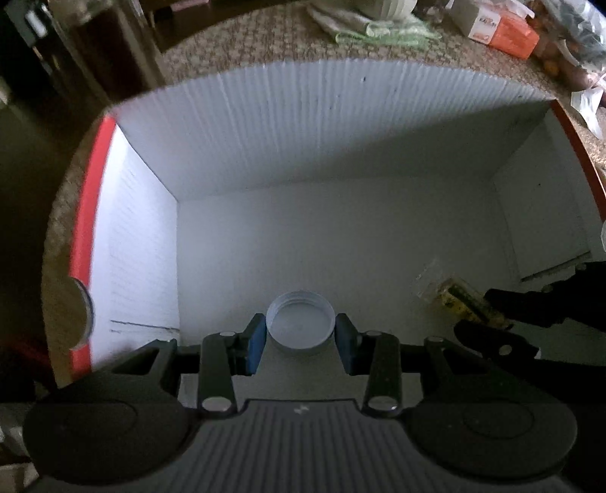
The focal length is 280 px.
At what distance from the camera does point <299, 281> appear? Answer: 0.186 m
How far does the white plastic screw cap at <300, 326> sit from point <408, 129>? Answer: 0.135 m
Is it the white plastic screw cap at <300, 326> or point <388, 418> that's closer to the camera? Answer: point <388, 418>
